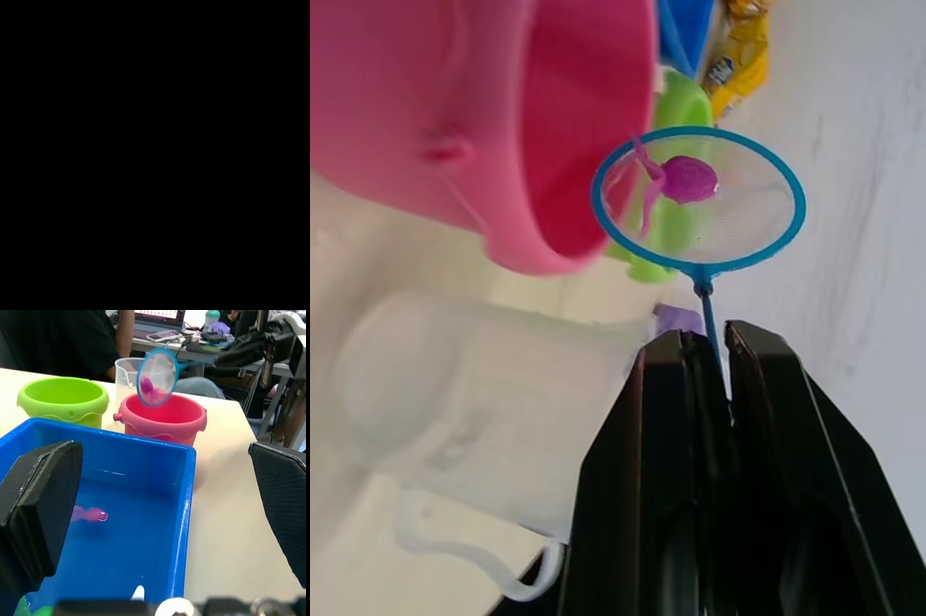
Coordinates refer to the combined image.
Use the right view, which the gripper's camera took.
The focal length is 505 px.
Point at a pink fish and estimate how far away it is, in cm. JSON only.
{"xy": [685, 177], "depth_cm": 18.5}
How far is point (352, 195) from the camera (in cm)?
19.2
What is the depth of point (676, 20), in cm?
32.4
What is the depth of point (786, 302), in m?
0.77
